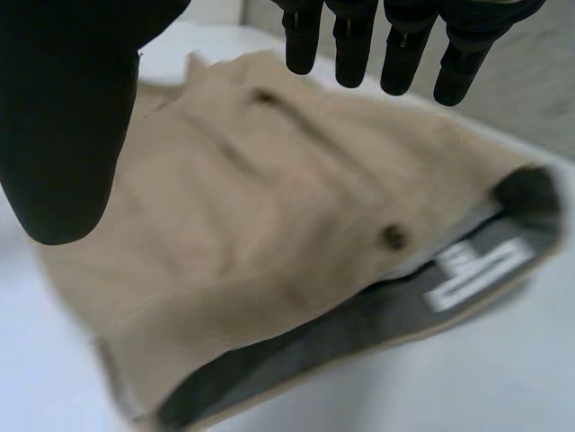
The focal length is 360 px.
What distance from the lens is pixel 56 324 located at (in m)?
0.222

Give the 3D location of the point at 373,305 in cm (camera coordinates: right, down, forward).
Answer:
(6.6, 6.9, 26.2)

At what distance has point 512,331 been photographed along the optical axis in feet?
0.864

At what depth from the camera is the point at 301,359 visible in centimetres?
22.3

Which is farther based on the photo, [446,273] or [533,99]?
[533,99]

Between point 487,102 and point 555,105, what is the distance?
0.348 ft

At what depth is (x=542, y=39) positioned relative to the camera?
578mm

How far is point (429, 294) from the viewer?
0.905 ft

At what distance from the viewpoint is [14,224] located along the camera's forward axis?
0.899 ft

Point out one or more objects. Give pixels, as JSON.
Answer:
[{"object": "cloth", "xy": [269, 198]}]

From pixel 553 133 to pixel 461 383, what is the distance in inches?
22.99

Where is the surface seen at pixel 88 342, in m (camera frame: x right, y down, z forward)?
(-0.121, 0.080, 0.217)

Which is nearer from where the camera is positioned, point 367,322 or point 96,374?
point 96,374

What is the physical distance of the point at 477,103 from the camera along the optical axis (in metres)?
0.675

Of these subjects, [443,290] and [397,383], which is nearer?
[397,383]

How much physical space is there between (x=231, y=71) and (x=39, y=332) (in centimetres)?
35.7

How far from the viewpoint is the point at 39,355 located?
0.680ft
